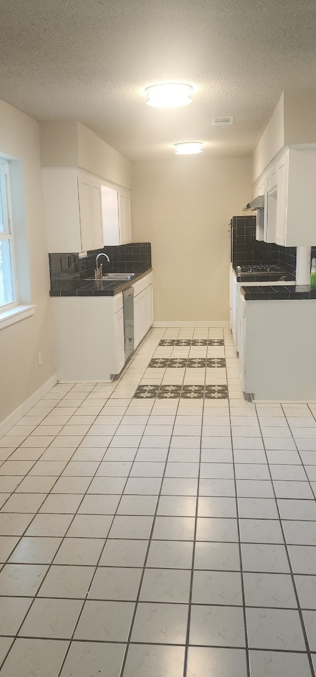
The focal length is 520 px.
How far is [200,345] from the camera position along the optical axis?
6.51m

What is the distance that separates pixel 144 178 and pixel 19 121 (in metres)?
3.40

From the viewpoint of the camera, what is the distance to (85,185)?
4.91 m

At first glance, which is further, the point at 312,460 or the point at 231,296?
the point at 231,296

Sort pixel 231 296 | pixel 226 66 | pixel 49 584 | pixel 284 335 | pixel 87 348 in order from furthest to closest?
pixel 231 296, pixel 87 348, pixel 284 335, pixel 226 66, pixel 49 584

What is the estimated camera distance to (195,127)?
4.88 metres

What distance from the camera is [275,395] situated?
4.37 meters

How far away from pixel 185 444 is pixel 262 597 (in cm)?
152

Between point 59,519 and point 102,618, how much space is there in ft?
2.50

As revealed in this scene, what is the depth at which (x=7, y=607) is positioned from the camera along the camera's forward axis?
84.3 inches

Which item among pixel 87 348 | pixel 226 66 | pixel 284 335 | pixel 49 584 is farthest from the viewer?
pixel 87 348

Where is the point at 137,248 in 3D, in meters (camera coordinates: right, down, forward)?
(-0.30, -1.30, 7.45)

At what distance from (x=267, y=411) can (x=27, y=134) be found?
3018mm

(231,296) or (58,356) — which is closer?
(58,356)

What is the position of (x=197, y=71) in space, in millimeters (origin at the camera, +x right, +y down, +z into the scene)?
(245, -1652, 3151)

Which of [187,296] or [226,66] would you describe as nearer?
[226,66]

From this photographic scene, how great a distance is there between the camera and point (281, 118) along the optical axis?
381 centimetres

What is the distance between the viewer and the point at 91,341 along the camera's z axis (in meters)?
4.98

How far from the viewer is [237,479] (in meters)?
3.09

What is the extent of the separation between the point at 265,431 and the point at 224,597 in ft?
5.78

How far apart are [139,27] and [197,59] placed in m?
0.60

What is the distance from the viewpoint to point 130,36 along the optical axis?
2527mm

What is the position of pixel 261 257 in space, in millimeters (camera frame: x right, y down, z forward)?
(1386, -1081, 6908)
